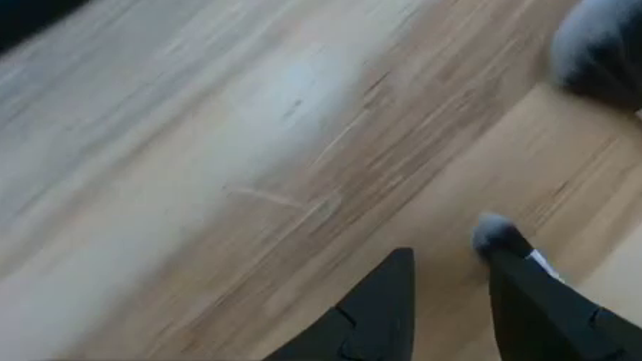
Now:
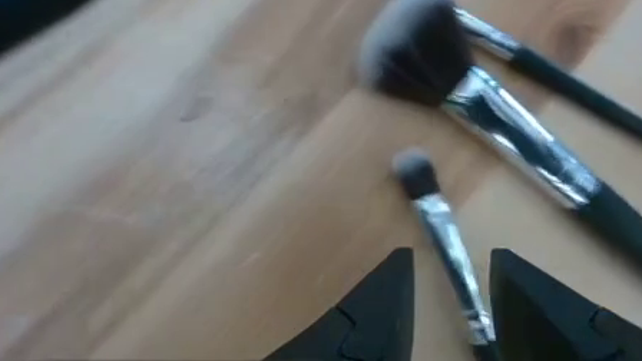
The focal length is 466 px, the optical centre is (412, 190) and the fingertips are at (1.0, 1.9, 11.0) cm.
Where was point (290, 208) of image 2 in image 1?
[464, 208]
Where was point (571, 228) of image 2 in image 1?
out of view
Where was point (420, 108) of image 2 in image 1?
[611, 110]
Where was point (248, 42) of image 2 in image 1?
[435, 26]
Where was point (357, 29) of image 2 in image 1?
[550, 18]
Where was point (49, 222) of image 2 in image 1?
[234, 205]
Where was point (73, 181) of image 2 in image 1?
[258, 165]
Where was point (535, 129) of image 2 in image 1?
out of view
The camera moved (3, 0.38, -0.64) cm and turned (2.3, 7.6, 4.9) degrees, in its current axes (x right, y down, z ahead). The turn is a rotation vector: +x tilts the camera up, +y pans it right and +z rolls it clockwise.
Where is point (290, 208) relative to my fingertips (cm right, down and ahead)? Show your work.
Same point in image 1: (464, 208)
Lens distortion: small
Corrected for the turn = (464, 208) rotated by (-2.3, -7.6, -4.9) degrees = (404, 225)
Parallax in x = 404 - 290 = 114 px
Pixels from centre = 404 - 412 = -8 px
Depth = (focal length * move right - pixels from centre * move ahead) / parallax = (466 * 3 - (-8) * (-0.64)) / 114 = (1398 - 5.12) / 114 = 1392.88 / 114 = 12.2 cm
Right of the camera = (x - centre x) * depth / focal length = (290 - 412) * 12.2 / 466 = -3.2 cm
Down from the camera = (y - centre y) * depth / focal length = (208 - 190) * 12.2 / 466 = 0.5 cm
Offset = (right, down, depth) - fingertips = (-3.2, 0.5, 12.2) - (1.0, 1.9, 11.0) = (-4.2, -1.4, 1.2) cm
Between the fingers? no
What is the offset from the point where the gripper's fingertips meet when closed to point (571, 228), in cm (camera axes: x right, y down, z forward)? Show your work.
Same point in image 1: out of view, so can't triangulate
Depth by eye ~ 13.9 cm
Right of the camera = (x - centre x) * depth / focal length = (571 - 412) * 13.9 / 466 = 4.7 cm
Down from the camera = (y - centre y) * depth / focal length = (228 - 190) * 13.9 / 466 = 1.1 cm
Offset = (right, down, depth) - fingertips = (4.7, 1.1, 13.9) - (1.0, 1.9, 11.0) = (3.7, -0.8, 2.9) cm
Between the fingers? no
